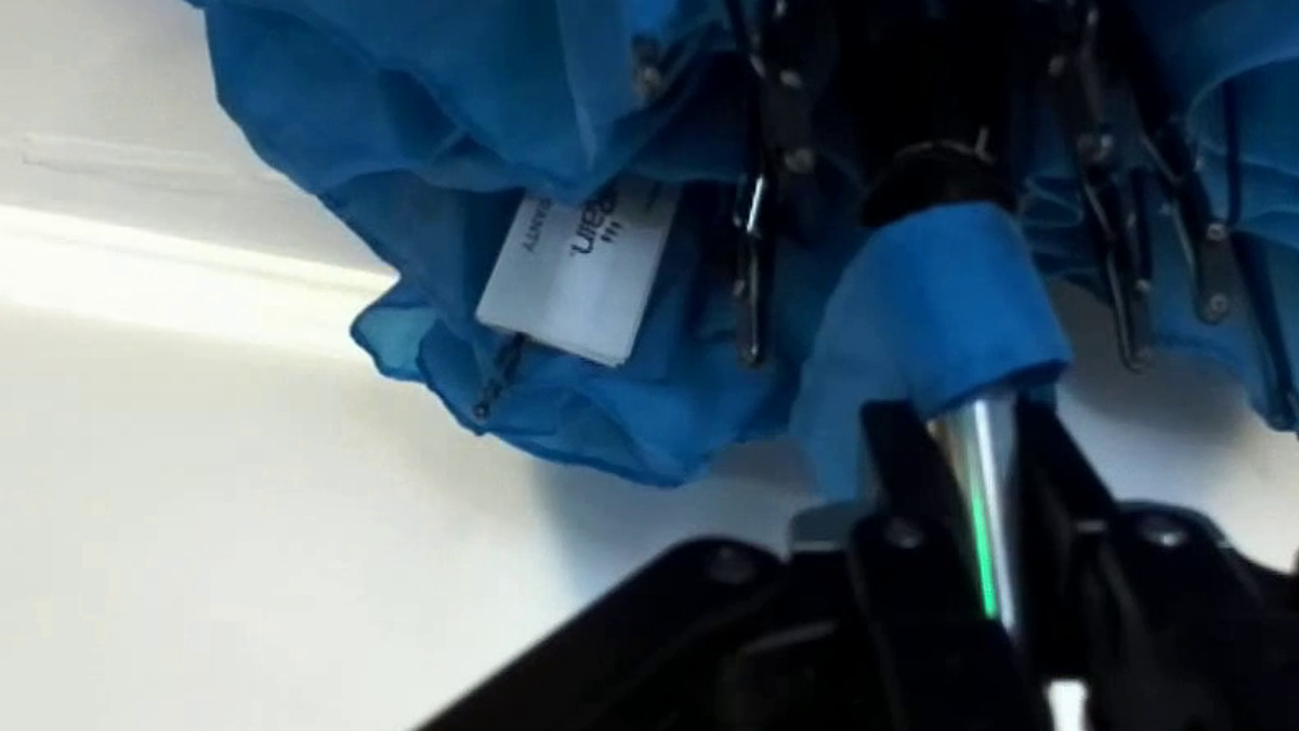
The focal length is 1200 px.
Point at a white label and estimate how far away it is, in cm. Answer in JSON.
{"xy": [572, 281], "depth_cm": 19.2}
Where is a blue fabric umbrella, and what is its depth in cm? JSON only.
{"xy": [513, 68], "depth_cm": 16.5}
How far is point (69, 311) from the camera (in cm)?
28.0
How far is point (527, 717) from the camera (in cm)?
9.8
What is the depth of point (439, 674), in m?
0.229
